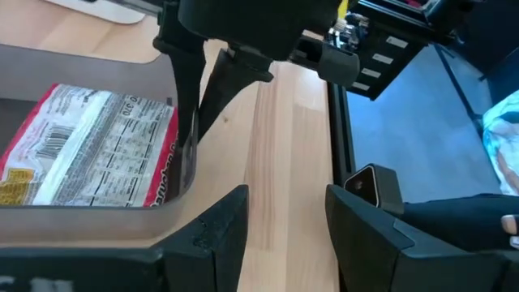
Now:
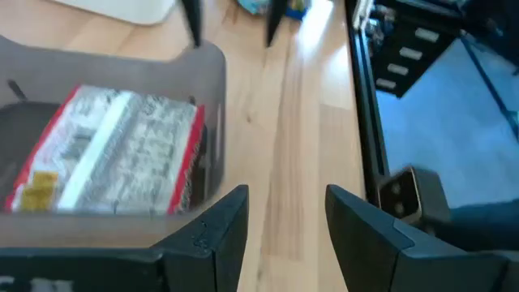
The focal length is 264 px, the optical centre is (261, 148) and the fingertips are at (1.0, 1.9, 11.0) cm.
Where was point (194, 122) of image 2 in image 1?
[170, 122]
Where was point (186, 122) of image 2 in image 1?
[163, 122]
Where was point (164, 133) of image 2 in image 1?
[141, 133]
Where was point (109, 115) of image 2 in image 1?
[87, 114]
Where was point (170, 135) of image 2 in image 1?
[147, 134]
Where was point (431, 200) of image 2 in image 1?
[387, 195]
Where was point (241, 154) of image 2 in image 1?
[217, 153]
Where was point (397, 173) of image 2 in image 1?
[360, 171]
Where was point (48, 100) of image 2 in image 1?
[22, 98]
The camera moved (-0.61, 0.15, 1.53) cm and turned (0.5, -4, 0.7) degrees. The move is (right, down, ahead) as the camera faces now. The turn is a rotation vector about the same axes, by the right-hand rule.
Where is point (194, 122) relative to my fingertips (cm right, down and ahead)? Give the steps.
In image 1: (170, 122)
Lens distortion: small
Corrected for the turn = (170, 122) rotated by (-0.5, 4, -0.7) degrees = (190, 126)
Parallax in x = 190 - 194 = -4 px, too small to triangulate
Depth by eye ≈ 21.2 cm
Right of the camera ≈ -5.5 cm
Down from the camera ≈ -2.2 cm
From the fingertips = (right, down, depth) - fingertips = (-5.5, -2.2, 21.2) - (1.0, 1.9, 11.0) = (-6.5, -4.1, 10.2) cm
Between the fingers? no
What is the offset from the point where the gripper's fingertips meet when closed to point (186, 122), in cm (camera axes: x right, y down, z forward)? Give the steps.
In image 1: (163, 122)
Lens distortion: small
Corrected for the turn = (163, 122) rotated by (-0.5, 4, -0.7) degrees = (183, 126)
Parallax in y = 126 - 122 = 4 px, too small to triangulate
Depth by eye ≈ 20.9 cm
Right of the camera = (x - centre x) × depth / focal length = (186 - 261) × 20.9 / 264 = -5.9 cm
Down from the camera = (y - centre y) × depth / focal length = (122 - 148) × 20.9 / 264 = -2.1 cm
From the fingertips = (right, down, depth) - fingertips = (-5.9, -2.1, 20.9) - (1.0, 1.9, 11.0) = (-6.9, -4.0, 9.9) cm
Between the fingers? no
